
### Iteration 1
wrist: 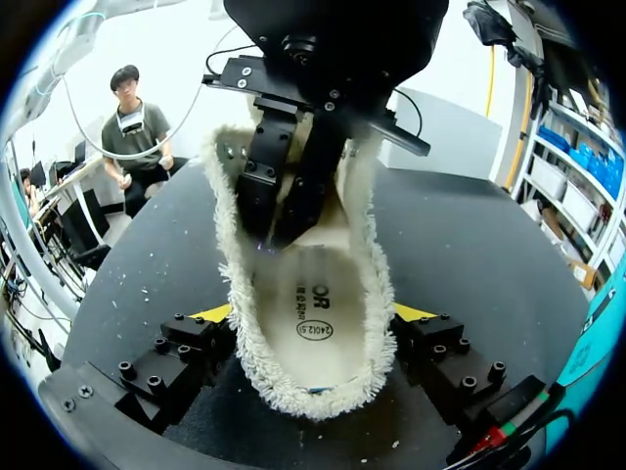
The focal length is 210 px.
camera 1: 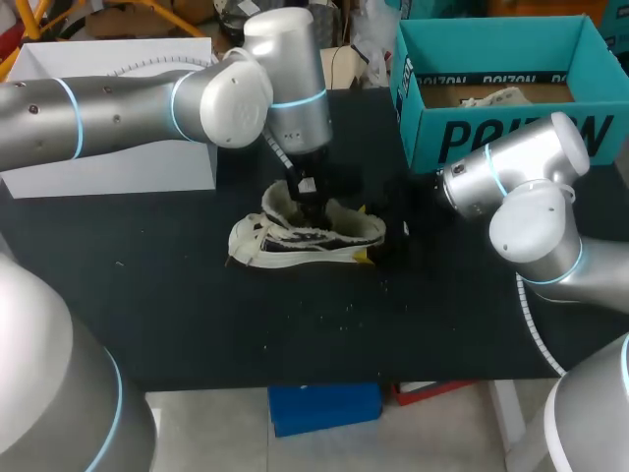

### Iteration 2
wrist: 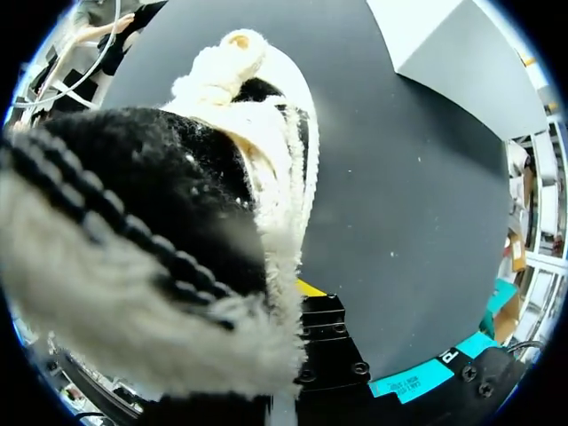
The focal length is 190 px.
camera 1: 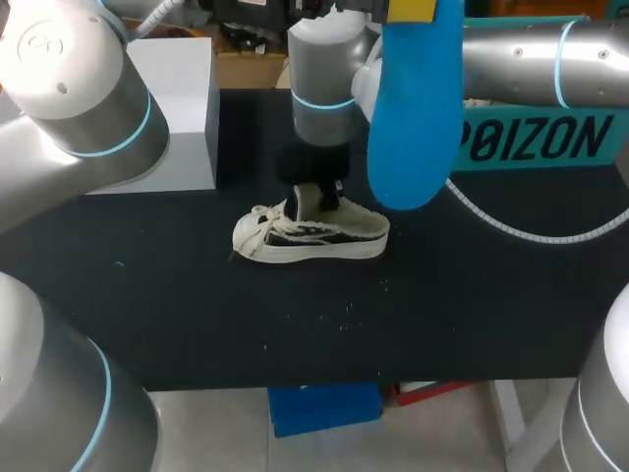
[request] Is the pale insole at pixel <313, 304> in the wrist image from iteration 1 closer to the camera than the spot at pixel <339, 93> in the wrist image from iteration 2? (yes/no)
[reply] Yes.

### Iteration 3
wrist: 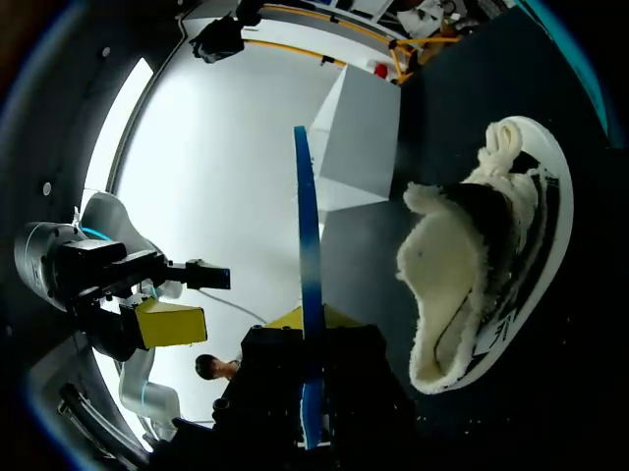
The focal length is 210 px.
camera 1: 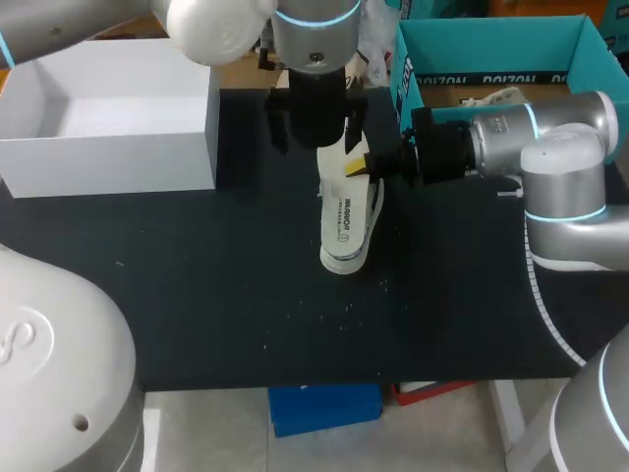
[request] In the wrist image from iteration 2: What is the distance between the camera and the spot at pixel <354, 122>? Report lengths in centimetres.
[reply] 13.6 cm.
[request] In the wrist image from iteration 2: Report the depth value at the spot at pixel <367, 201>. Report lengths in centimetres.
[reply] 13.9 cm.
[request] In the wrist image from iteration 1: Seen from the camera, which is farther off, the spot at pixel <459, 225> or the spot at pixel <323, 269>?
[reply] The spot at pixel <459, 225>.
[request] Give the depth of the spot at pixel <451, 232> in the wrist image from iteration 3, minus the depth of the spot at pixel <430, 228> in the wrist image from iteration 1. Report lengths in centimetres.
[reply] -6.1 cm.
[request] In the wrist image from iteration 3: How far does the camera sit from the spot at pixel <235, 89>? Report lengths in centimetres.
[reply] 139.2 cm.
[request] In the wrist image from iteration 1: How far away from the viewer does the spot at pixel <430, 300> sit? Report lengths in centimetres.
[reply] 12.8 cm.
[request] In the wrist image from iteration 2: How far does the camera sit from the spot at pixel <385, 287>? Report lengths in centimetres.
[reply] 14.2 cm.
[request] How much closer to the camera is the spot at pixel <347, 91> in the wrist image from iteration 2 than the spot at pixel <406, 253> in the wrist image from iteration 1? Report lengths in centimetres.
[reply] 3.1 cm.
